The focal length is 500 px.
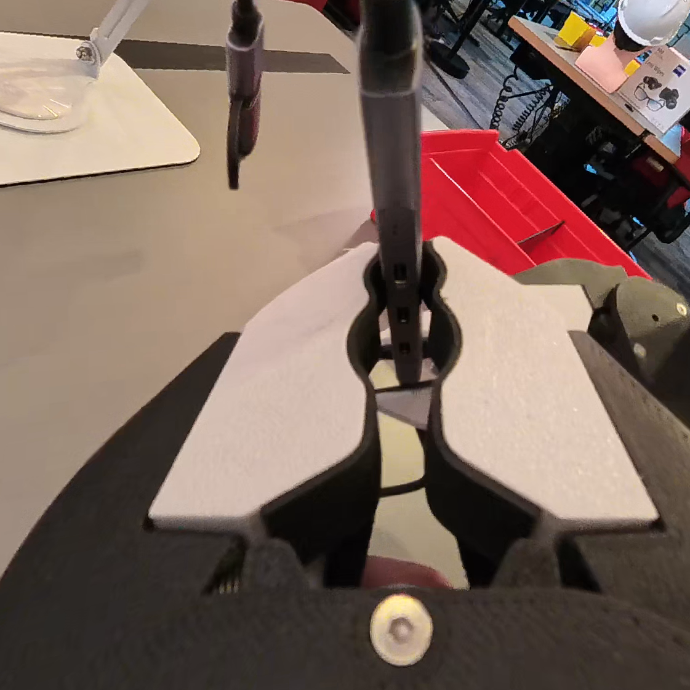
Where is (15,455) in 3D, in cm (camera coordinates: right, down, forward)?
(-15.2, 4.8, 26.4)

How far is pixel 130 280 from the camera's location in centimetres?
34.7

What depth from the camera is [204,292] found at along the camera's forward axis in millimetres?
368

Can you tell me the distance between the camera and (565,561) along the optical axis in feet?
0.200

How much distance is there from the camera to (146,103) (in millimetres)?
455

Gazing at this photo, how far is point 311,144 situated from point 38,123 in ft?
0.879

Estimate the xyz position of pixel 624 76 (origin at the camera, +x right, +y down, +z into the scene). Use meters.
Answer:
(0.981, -0.940, 1.521)

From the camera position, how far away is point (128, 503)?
7.2cm

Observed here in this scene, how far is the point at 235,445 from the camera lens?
7.7 cm

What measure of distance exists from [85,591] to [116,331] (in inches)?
11.10

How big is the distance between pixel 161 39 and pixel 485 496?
0.633 meters

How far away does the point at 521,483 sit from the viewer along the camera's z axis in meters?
0.067

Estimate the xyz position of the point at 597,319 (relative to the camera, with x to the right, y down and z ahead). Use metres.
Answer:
(0.108, -0.012, 0.198)

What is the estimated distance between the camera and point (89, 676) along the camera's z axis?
0.176 ft

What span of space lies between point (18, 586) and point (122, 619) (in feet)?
0.045

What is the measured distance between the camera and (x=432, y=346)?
0.342ft
